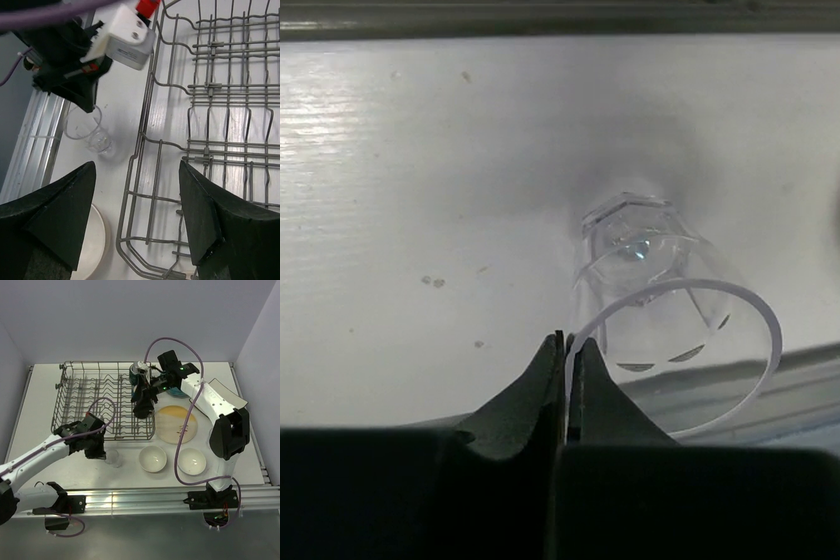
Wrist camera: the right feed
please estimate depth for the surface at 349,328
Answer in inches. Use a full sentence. The range from the camera to the surface at 349,328 is 8.5 inches.
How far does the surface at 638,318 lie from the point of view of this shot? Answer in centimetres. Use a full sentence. Looking through the camera, the surface at 638,318 is about 17.5 centimetres away.
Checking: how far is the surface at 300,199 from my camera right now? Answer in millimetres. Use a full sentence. The z-distance from the camera to the surface at 300,199 is 182 millimetres.
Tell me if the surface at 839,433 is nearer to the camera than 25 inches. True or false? True.
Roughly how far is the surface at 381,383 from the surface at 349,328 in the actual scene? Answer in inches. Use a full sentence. The distance of the surface at 381,383 from the surface at 349,328 is about 1.4 inches.
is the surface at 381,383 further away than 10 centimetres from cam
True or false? True.
